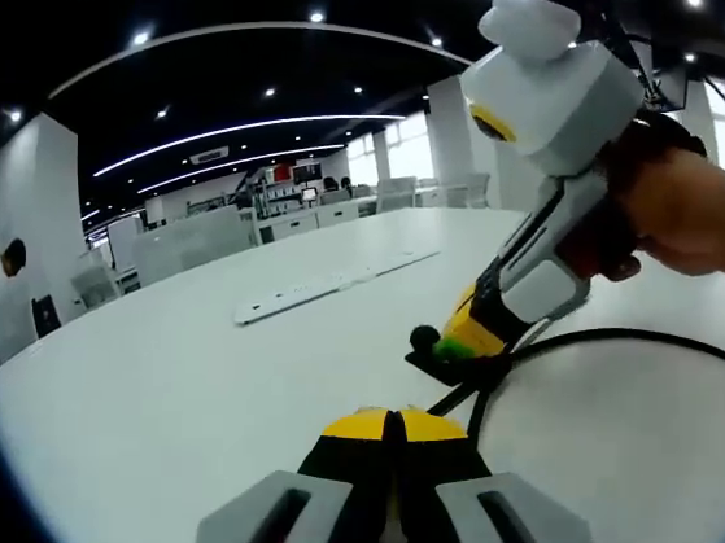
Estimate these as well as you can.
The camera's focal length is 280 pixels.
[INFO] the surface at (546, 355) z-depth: 14 centimeters
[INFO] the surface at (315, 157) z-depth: 668 centimeters
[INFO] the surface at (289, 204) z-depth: 826 centimeters
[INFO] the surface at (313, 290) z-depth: 35 centimeters
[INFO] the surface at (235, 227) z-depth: 96 centimeters
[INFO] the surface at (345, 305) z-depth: 30 centimeters
